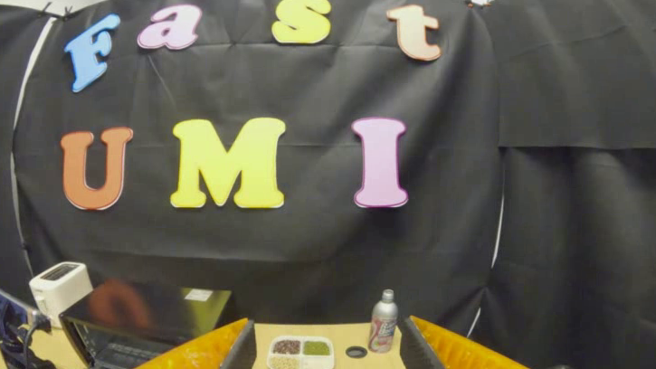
Any idea how far the spot at pixel (499, 116) is from the divided dish @ (302, 354)? 100.4 cm
Report the depth value at the spot at pixel (504, 176). 83.7 cm
Report the depth value at the divided dish @ (302, 354). 56.9 cm
what is distance between the spot at pixel (453, 59) and the spot at pixel (254, 271) 100.4 cm
Compute the depth of the spot at pixel (254, 271) in camera coordinates. 81.0 cm
quick q: the spot at pixel (266, 85) under 200 cm from the cam? yes
Please report the distance between the lens and the spot at pixel (499, 116). 83.6 cm
